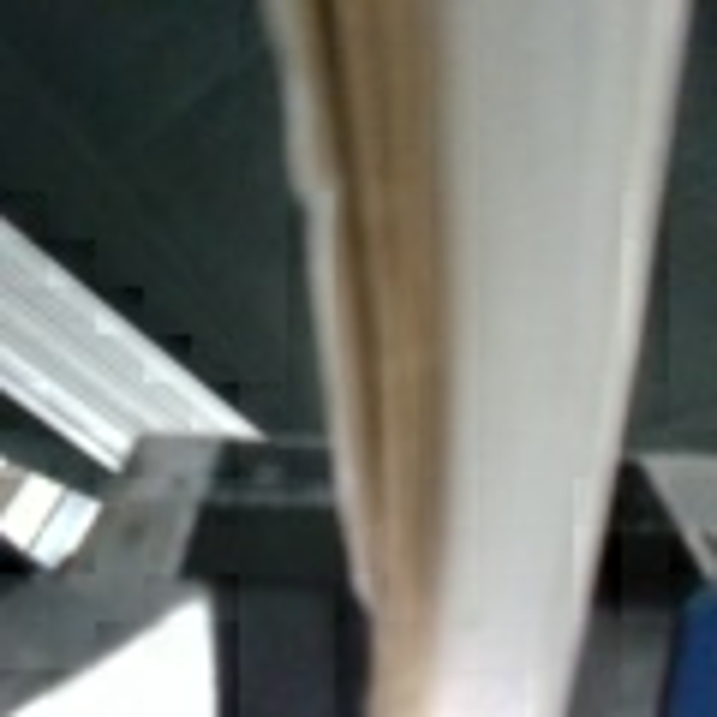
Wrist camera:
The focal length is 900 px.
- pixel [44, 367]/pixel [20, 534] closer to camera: pixel [44, 367]
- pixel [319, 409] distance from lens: 689 mm
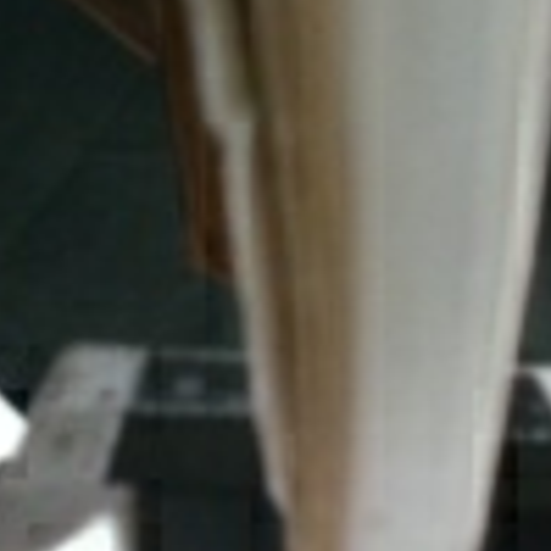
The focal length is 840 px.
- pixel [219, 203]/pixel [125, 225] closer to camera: pixel [219, 203]
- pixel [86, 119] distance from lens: 623 mm
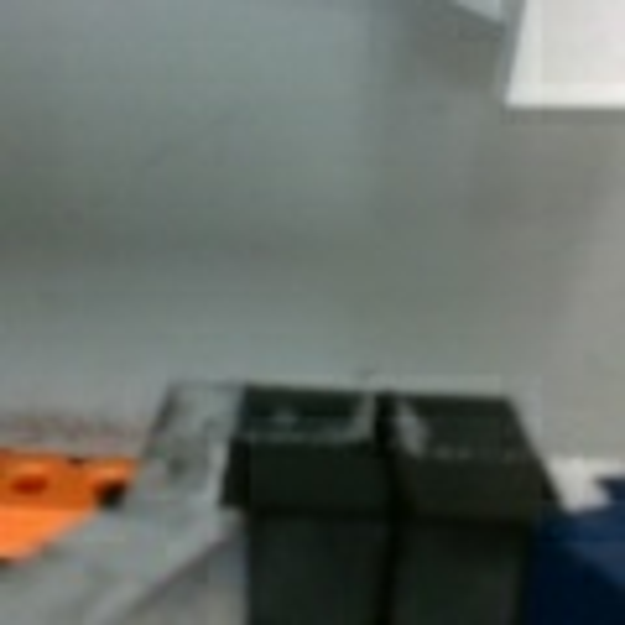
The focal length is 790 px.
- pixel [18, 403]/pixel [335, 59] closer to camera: pixel [335, 59]
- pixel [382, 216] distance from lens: 136 mm
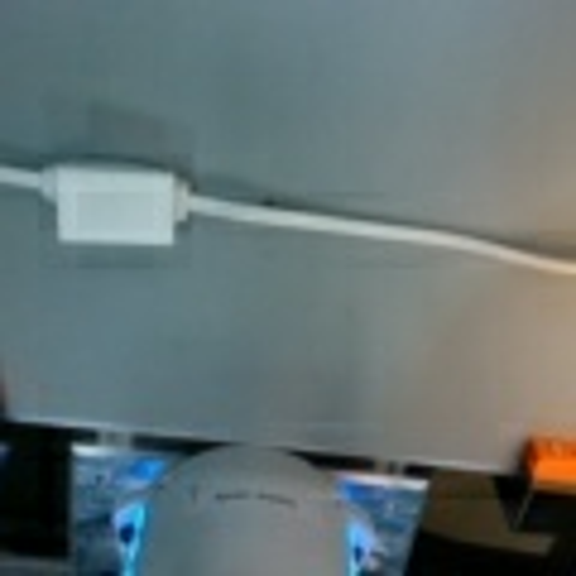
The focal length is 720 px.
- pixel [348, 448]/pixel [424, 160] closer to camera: pixel [424, 160]
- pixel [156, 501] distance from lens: 493 mm
